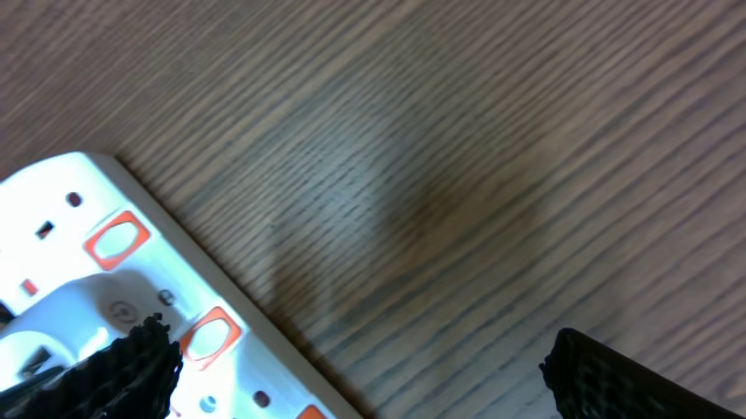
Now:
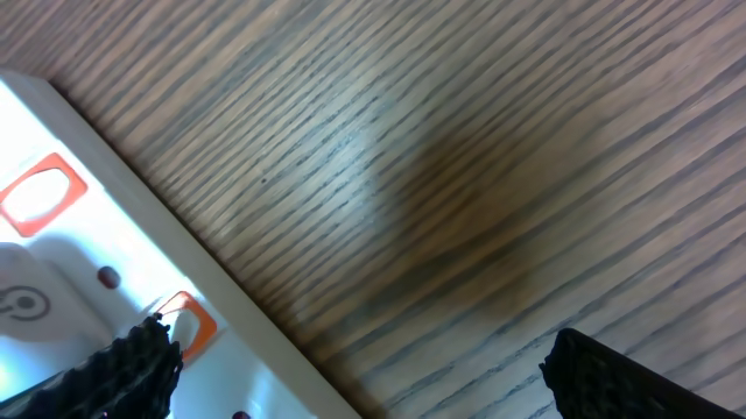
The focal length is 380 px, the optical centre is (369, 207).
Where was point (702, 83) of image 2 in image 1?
[562, 158]
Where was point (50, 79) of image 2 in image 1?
[116, 155]
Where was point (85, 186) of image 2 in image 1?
[148, 234]
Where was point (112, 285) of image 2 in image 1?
[168, 303]
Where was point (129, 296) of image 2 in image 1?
[181, 310]
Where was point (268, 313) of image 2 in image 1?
[276, 323]
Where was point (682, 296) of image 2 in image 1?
[562, 299]
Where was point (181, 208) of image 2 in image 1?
[211, 247]
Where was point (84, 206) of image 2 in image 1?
[148, 248]
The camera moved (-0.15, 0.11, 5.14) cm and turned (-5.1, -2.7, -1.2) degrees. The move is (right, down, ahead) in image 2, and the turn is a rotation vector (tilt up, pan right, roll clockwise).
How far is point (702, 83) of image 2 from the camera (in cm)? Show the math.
In image 1: (562, 158)
Lens distortion: small
Corrected for the turn = (562, 158) rotated by (5.1, 2.7, 1.2) degrees = (590, 126)
Parallax in x = 590 - 702 = -112 px
Pixels from centre = 590 - 369 = 221 px
Depth = (focal length · move right - pixels from centre · move ahead) / parallax = (380 · (-0.15) - 221 · 5.14) / (-112) = (-57 - 1135.94) / (-112) = -1192.94 / (-112) = 10.7 cm
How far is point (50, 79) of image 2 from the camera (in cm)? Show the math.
In image 1: (116, 155)
Lens distortion: small
Corrected for the turn = (116, 155) rotated by (5.1, 2.7, 1.2) degrees = (139, 117)
Parallax in x = 139 - 50 = 89 px
Pixels from centre = 139 - 369 = -230 px
Depth = (focal length · move right - pixels from centre · move ahead) / parallax = (380 · (-0.15) - (-230) · 5.14) / 89 = (-57 - (-1182.2)) / 89 = 1125.2 / 89 = 12.6 cm
